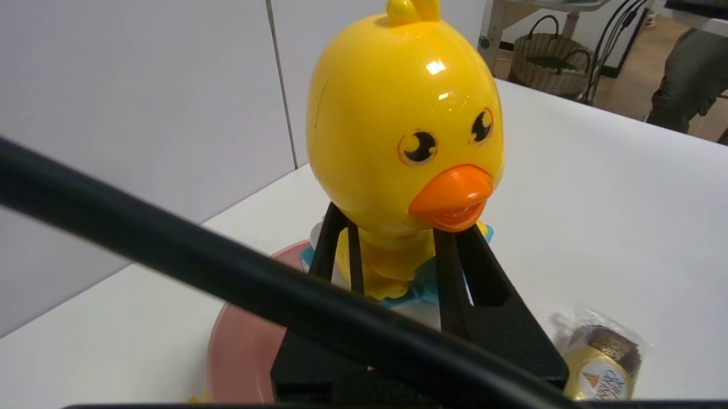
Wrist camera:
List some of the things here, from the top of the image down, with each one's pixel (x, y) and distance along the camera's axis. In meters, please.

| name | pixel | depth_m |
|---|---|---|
| wicker basket | [555, 64] | 1.858 |
| pink plate | [243, 347] | 0.217 |
| gold wrapped chocolate | [603, 359] | 0.224 |

